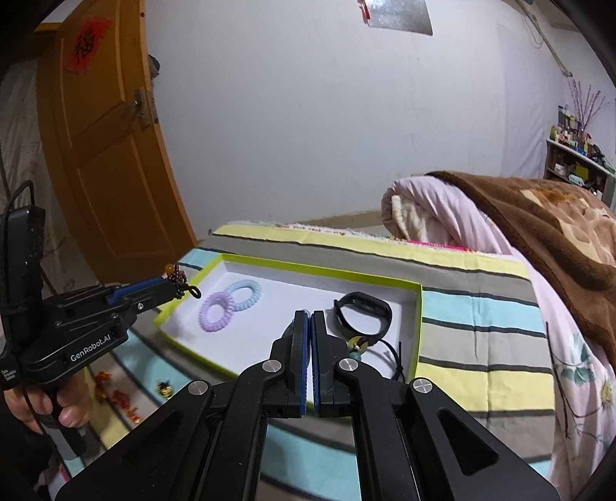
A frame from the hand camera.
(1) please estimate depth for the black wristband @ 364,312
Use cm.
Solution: 25.5
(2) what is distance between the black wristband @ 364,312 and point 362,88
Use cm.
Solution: 116.9
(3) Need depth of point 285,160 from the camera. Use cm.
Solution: 116.3
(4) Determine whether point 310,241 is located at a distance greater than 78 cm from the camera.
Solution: no
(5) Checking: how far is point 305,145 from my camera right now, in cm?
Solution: 112.1
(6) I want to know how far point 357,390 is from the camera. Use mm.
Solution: 65
